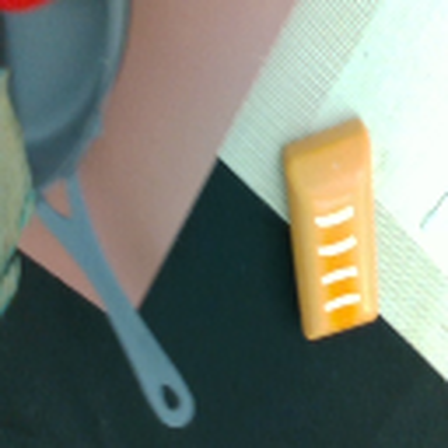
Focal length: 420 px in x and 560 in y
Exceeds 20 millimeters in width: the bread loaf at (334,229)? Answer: Yes
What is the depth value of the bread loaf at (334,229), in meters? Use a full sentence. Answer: The distance from the camera to the bread loaf at (334,229) is 0.250 meters.
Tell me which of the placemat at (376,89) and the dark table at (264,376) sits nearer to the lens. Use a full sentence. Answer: Weighing the placemat at (376,89) against the dark table at (264,376) for camera distance, the nearer is the placemat.
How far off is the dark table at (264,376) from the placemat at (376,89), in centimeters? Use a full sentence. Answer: The placemat at (376,89) and the dark table at (264,376) sit about 16.7 centimeters from each other.
